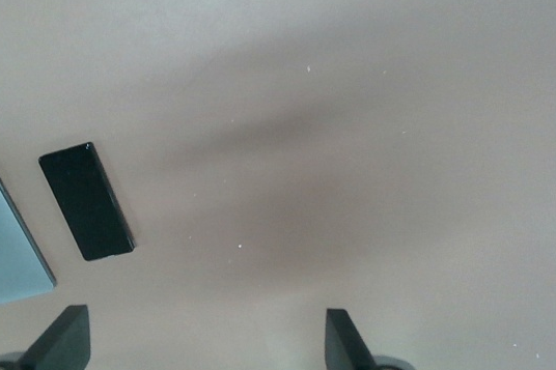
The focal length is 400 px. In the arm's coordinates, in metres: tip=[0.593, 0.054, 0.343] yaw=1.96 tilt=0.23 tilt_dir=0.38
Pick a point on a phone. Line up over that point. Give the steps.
Phone: at (73, 170)
Where the gripper would land: (226, 124)
Offset right in the picture ≈ -0.197 m
Offset up in the picture ≈ -0.059 m
Picture right, in the arm's axes = (cos(yaw), sin(yaw)) = (cos(1.96), sin(1.96)) = (-0.379, 0.925)
Picture up, in the arm's axes = (-sin(yaw), cos(yaw)) = (-0.925, -0.379)
Move = offset right · picture right + offset up · picture up = -0.197 · (-0.379, 0.925) + (-0.059) · (-0.925, -0.379) = (0.129, -0.160) m
Target = tip + move = (0.593, 0.054) + (0.129, -0.160) = (0.722, -0.106) m
Length of the move = √(0.129² + (-0.160)²) = 0.206 m
Lined up before the move (within 0.02 m)? 0.206 ≥ 0.02, so no
